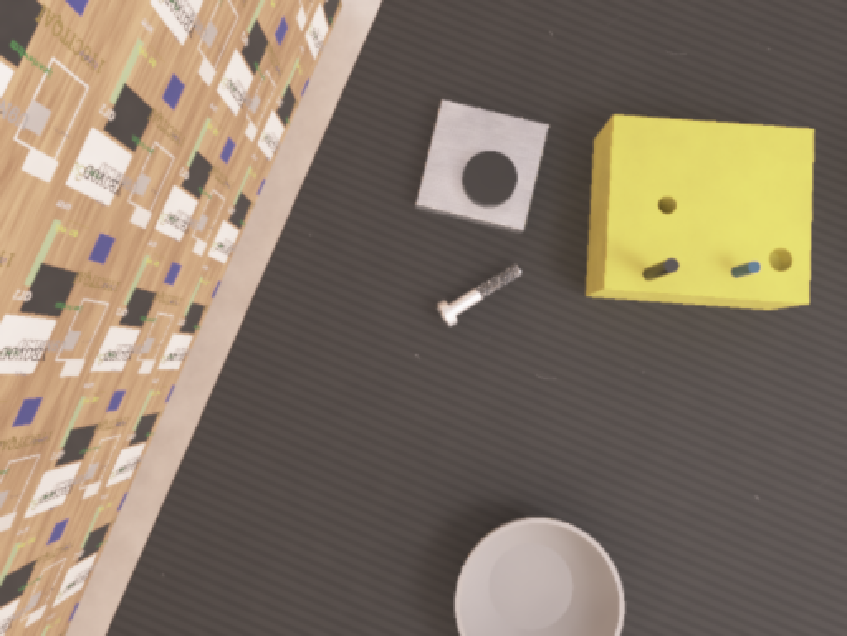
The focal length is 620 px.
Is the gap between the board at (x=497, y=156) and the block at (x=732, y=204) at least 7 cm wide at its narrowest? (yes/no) no
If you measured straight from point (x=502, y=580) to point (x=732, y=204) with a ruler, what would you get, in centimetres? 31
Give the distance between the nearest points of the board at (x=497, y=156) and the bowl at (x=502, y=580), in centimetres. 20
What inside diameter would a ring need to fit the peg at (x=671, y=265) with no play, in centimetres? 1
